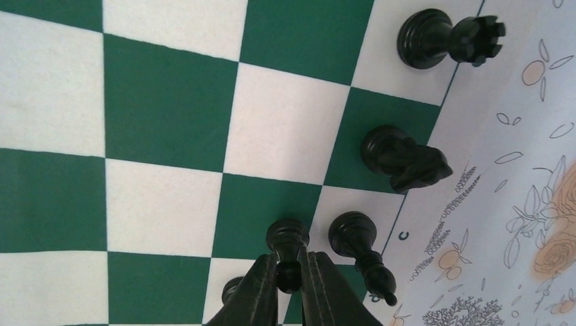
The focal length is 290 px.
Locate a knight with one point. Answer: (x=401, y=158)
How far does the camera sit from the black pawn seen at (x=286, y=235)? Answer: around 10.8 cm
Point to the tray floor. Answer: no tray floor visible
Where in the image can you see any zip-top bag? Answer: not in view
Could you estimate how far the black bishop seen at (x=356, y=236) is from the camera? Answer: around 11.0 cm
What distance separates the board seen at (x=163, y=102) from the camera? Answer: around 8.9 cm
